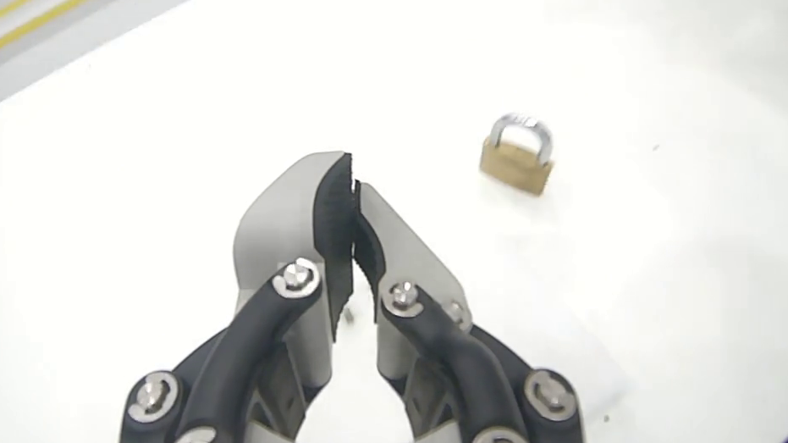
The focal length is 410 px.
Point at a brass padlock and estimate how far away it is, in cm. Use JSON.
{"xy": [525, 168], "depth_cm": 25.4}
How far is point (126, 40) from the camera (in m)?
0.446
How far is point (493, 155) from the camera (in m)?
0.267
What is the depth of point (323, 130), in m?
0.330
